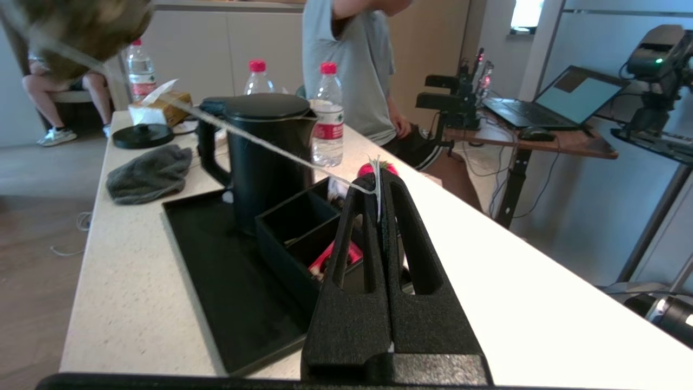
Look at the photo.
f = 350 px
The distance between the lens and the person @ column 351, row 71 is 108.3 cm.
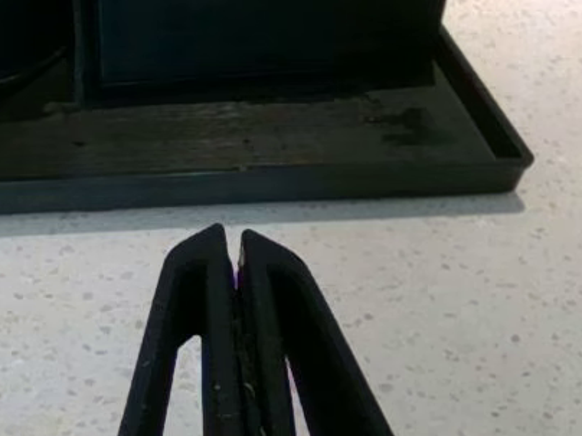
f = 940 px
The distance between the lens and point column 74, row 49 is 45.8 cm.
